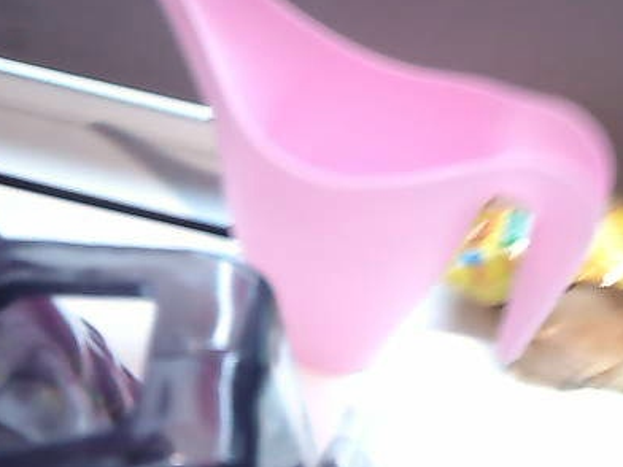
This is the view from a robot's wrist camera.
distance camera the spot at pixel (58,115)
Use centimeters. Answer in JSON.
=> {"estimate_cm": 65.7}
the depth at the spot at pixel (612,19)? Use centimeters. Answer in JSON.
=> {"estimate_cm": 48.7}
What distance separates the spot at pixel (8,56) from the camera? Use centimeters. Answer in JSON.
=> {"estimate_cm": 65.6}
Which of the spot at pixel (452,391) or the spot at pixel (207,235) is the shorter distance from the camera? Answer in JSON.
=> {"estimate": "spot at pixel (452,391)"}
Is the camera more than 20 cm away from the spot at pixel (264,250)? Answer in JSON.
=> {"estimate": true}
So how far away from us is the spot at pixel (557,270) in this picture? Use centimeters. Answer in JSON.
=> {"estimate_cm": 36.4}
